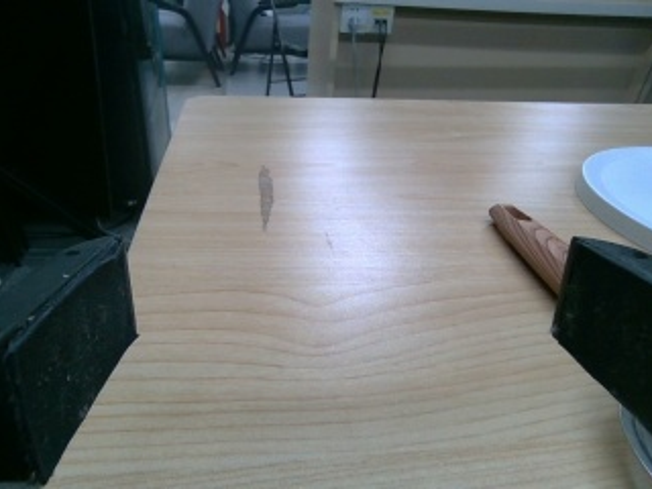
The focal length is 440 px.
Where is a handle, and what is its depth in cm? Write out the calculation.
Position in the image: (532, 239)
Endpoints: (519, 256), (546, 229)
Span in pixels = sqrt((546 - 519)**2 + (256 - 229)**2) = 38 px
Real span ~ 2.0 cm
Depth = focal length * real span / span in pixels = 440 * 2.0 / 38 = 23.2 cm
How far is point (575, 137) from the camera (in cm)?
41.8
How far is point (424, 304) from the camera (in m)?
0.202
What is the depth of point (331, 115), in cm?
44.2
